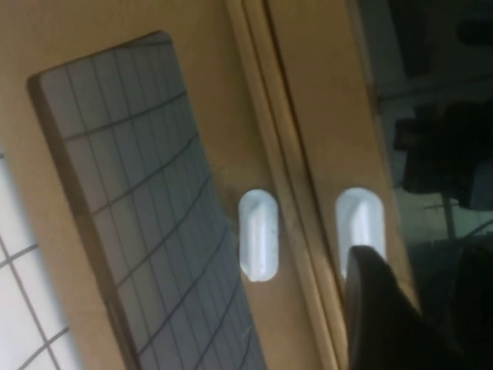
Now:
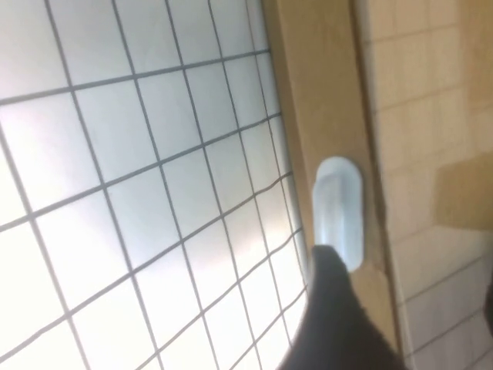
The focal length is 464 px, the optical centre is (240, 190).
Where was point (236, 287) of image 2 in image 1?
out of view
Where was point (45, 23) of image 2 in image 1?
out of view
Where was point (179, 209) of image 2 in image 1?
out of view
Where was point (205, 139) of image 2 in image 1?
out of view
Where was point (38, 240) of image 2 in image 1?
out of view
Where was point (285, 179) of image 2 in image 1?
[64, 336]
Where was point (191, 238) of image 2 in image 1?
out of view
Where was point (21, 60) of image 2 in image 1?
out of view
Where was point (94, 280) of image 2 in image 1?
out of view
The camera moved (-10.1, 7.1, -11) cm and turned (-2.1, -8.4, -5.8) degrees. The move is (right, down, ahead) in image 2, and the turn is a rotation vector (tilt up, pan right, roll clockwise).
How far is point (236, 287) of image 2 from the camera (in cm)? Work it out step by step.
Same point in image 1: out of view, so can't triangulate
Depth by eye ≈ 32.3 cm
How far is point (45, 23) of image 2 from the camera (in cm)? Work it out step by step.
Same point in image 1: out of view, so can't triangulate
Depth by eye ≈ 21.9 cm
